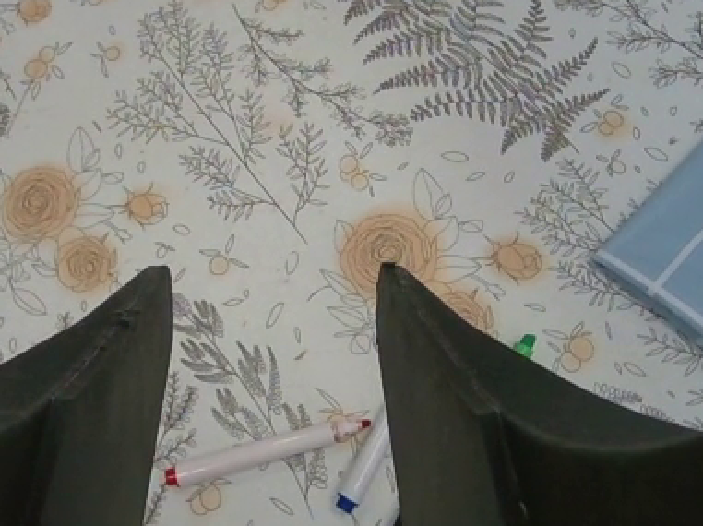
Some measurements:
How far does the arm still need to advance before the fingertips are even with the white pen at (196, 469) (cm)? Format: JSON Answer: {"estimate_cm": 2.1}
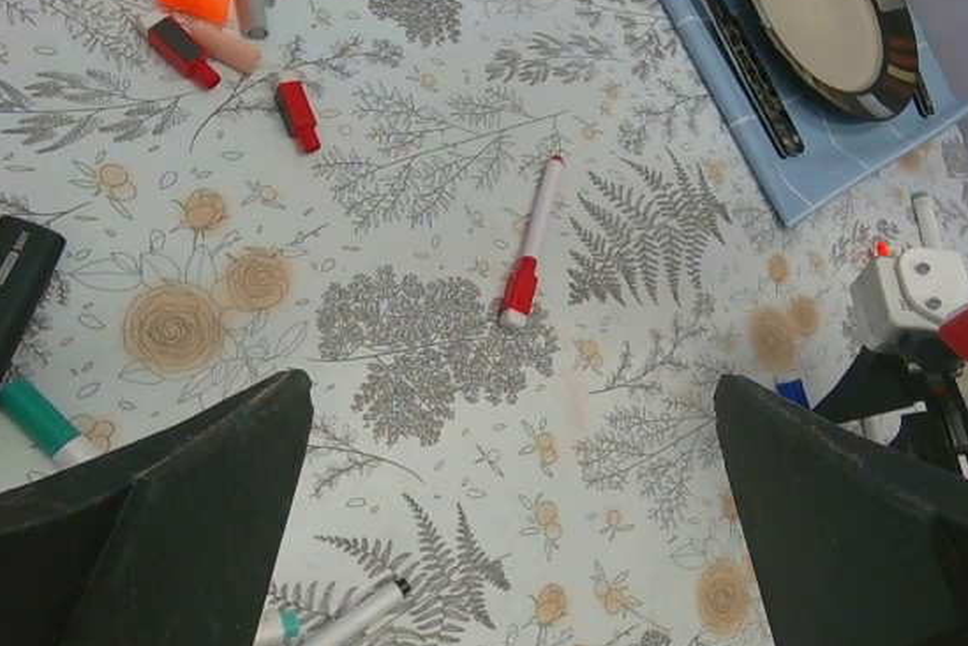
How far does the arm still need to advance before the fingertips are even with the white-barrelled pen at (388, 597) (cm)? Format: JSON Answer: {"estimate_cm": 1.2}
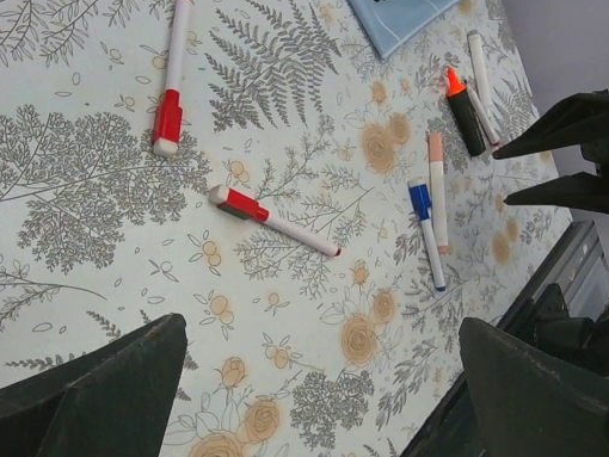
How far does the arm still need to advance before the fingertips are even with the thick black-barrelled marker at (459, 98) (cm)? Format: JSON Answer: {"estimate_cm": 38.1}
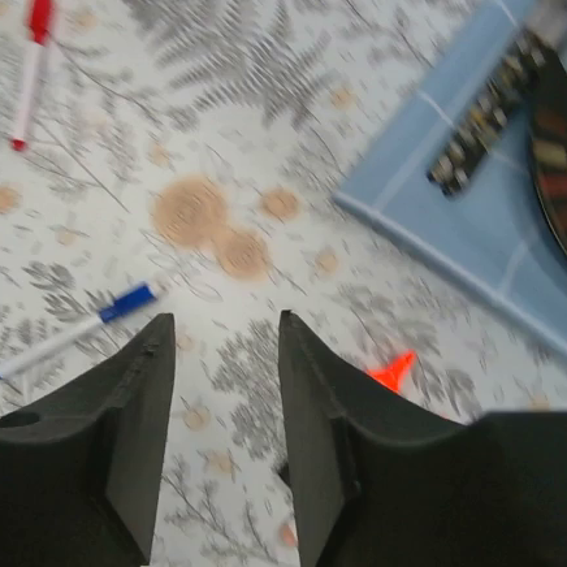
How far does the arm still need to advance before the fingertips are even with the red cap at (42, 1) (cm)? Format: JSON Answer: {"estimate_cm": 25.9}
